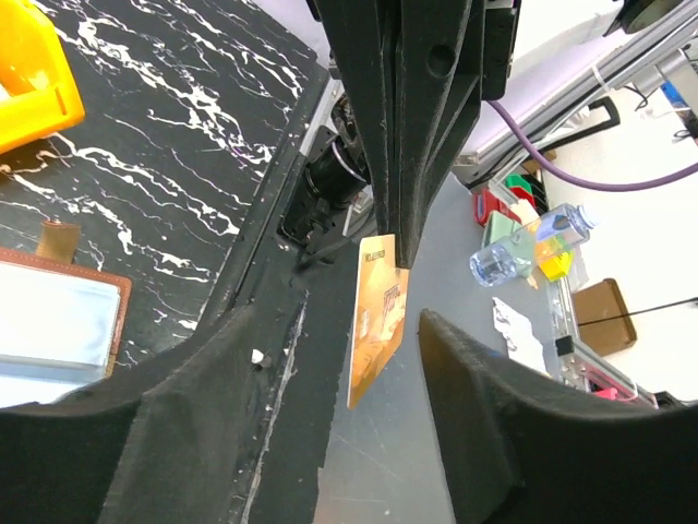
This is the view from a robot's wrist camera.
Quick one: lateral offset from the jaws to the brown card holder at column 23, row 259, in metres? My estimate is 0.207 metres to the left.
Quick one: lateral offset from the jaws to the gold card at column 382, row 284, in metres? My estimate is 0.016 metres to the right.
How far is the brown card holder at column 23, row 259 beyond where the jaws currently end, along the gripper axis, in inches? Something like 3.9 inches.
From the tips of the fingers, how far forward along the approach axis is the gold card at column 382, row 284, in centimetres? It's 1.0 centimetres.
